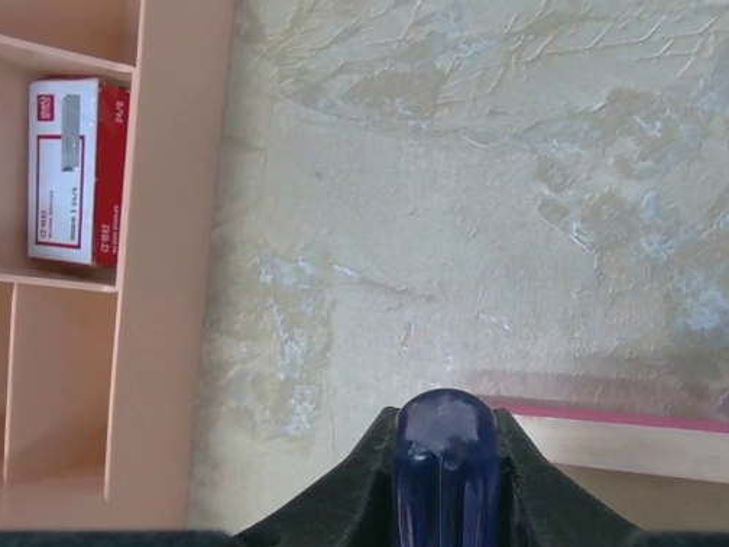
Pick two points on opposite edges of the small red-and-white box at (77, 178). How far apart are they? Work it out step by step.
True size ≈ 6.8 cm
Opposite edges: (76, 262), (80, 78)
Size in the image = √((80 - 76)² + (262 - 78)²) = 184 px
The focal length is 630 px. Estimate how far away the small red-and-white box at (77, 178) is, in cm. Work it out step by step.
Distance = focal length · true size / size in the image = 630 · 6.8 / 184 = 23.3 cm
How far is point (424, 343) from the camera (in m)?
0.230
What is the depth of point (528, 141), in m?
0.209
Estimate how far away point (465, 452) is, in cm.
10.9
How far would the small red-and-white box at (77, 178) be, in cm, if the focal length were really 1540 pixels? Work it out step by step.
Distance = focal length · true size / size in the image = 1540 · 6.8 / 184 = 56.9 cm
